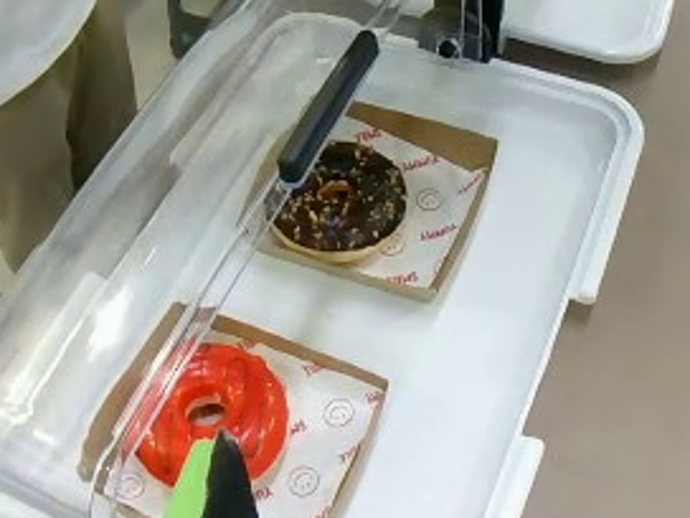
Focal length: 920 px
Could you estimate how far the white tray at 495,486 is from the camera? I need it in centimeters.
49.0 centimeters.
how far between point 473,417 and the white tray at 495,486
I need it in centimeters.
5.2 centimeters.
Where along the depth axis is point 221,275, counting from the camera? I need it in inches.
23.0 inches.
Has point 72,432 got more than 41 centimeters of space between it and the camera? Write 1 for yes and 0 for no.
1
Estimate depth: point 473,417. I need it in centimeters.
53.0 centimeters.
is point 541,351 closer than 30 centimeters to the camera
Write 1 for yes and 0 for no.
0
